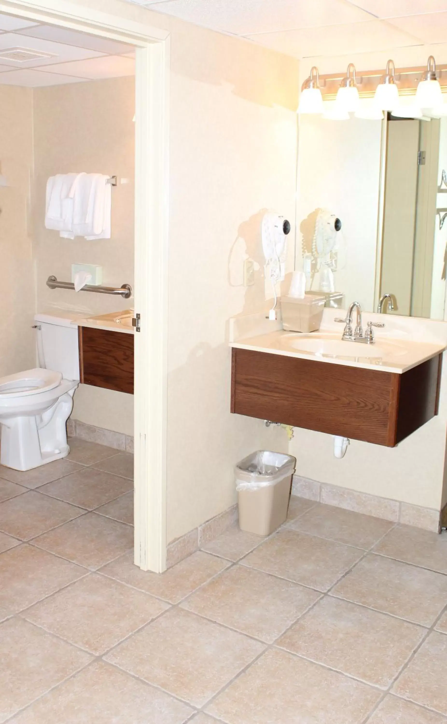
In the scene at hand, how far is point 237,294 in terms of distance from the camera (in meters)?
3.01

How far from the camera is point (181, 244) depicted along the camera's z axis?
8.70 ft

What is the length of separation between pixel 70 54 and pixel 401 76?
140cm

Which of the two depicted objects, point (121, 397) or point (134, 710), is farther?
point (121, 397)

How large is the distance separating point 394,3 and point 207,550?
7.00 feet

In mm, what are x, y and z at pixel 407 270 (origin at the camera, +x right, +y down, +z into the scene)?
(790, -393, 3061)

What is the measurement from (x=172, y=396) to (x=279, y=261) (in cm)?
82

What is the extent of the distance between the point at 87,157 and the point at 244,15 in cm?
165

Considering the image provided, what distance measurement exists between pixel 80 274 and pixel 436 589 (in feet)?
7.89

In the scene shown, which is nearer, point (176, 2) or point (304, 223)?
point (176, 2)

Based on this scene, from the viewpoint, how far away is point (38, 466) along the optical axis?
3.88 metres

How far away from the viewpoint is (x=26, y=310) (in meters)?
4.21

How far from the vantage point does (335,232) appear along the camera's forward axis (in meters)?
3.25

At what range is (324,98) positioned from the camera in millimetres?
3197

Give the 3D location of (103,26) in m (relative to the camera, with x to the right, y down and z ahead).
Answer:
(-0.38, -1.05, 2.24)

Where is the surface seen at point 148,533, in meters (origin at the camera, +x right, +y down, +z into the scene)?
(-0.29, 0.67, 2.77)

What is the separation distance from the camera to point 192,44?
2564 millimetres

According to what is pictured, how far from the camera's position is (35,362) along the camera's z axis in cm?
432

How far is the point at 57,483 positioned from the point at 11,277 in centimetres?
124

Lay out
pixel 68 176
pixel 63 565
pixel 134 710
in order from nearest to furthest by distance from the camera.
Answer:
pixel 134 710 → pixel 63 565 → pixel 68 176

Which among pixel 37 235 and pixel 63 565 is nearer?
pixel 63 565

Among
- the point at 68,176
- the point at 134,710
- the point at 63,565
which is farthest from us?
the point at 68,176

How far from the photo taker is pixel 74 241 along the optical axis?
13.1 feet
